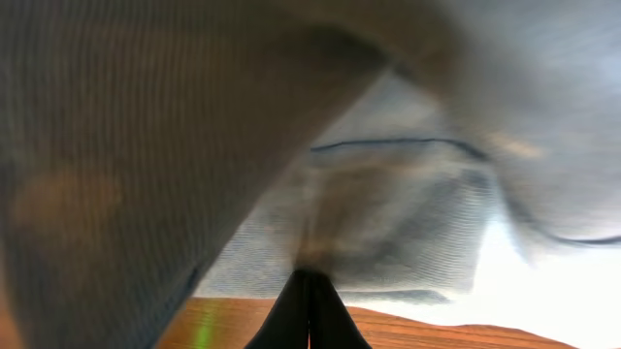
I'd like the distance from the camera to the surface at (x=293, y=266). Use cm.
10 centimetres
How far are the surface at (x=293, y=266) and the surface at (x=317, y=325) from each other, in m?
0.03 metres
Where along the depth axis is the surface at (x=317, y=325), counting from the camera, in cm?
6 centimetres
